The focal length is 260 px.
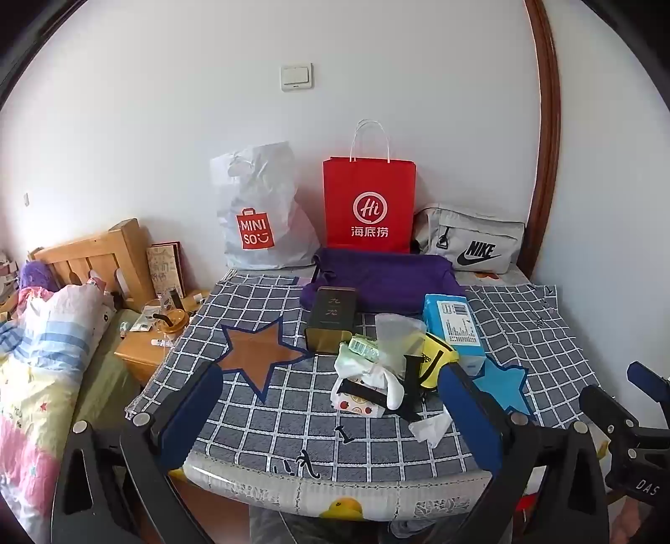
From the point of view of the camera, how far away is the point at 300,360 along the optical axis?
1.395ft

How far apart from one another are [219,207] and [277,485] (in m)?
0.610

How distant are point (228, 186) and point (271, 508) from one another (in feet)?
2.025

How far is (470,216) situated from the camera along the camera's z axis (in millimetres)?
601

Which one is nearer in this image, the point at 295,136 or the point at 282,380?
the point at 282,380

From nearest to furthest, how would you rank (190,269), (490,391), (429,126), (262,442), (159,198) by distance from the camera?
(262,442), (490,391), (429,126), (159,198), (190,269)

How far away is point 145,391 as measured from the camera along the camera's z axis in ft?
1.076

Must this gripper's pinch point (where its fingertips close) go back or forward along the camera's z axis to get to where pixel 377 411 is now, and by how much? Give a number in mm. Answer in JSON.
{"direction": "forward", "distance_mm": 184}

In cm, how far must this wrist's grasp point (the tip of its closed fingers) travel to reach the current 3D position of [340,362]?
24.3

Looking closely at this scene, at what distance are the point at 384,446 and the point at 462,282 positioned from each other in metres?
0.483

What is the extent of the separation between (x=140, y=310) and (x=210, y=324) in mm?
663

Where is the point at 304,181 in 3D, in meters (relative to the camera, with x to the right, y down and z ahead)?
(-0.076, -0.318, 0.696)

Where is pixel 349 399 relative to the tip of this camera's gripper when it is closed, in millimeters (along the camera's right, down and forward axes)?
(26, 110, 193)

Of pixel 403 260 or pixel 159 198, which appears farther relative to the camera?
pixel 159 198

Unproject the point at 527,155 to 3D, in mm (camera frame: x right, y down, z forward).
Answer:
(648, -447, 573)

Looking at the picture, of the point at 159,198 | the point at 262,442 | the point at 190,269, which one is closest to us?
the point at 262,442

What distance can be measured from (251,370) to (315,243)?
1.277 ft

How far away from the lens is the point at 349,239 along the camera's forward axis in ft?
2.195

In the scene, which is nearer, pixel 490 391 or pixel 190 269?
pixel 490 391

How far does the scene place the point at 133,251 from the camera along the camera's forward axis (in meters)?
0.737

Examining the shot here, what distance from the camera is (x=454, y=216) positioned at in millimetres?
609

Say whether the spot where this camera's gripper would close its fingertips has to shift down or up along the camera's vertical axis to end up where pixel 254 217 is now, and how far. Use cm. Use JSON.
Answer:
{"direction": "up", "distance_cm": 20.3}

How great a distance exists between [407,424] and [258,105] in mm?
821

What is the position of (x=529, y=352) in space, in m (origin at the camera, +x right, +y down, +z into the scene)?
(0.409, 0.128, 0.402)

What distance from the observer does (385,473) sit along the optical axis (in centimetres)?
25.9

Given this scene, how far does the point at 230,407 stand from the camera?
1.121 feet

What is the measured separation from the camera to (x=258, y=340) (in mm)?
462
